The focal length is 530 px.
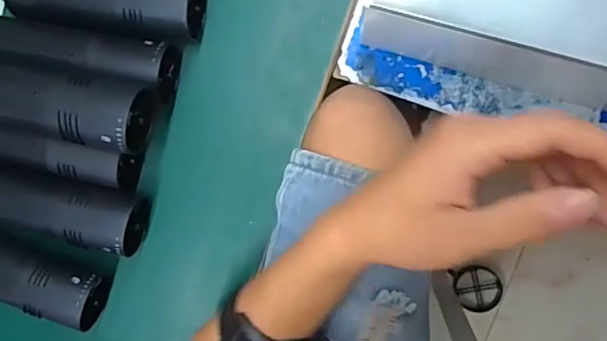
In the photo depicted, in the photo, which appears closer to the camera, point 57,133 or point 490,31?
point 490,31

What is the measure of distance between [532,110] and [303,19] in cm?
21.3

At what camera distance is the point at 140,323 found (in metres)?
0.500

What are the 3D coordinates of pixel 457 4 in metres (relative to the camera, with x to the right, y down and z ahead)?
(0.091, -0.100, 0.325)

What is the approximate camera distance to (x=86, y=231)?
44.7 centimetres

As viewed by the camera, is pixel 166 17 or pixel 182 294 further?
pixel 182 294

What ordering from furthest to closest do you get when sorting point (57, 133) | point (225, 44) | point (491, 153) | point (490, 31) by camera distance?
1. point (225, 44)
2. point (57, 133)
3. point (490, 31)
4. point (491, 153)

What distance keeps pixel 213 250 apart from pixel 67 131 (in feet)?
0.602

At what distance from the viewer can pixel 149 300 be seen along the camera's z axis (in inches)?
19.75

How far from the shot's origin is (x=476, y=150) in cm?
24.4

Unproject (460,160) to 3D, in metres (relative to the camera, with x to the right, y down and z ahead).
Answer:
(0.071, -0.005, 0.246)

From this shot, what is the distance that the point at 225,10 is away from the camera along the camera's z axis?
1.534ft

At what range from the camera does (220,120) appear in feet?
1.609

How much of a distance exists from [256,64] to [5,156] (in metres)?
0.240

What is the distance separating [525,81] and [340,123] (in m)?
0.180

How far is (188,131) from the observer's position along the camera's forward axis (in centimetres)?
48.7

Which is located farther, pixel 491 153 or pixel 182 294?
pixel 182 294

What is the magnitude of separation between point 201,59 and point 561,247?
98.9 centimetres

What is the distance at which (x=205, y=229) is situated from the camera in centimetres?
50.6

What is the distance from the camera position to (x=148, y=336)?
50.1 centimetres

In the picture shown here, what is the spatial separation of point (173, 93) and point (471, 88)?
0.262 metres

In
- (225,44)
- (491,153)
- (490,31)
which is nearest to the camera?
(491,153)

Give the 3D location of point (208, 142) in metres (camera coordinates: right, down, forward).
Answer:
(-0.089, -0.027, 0.494)
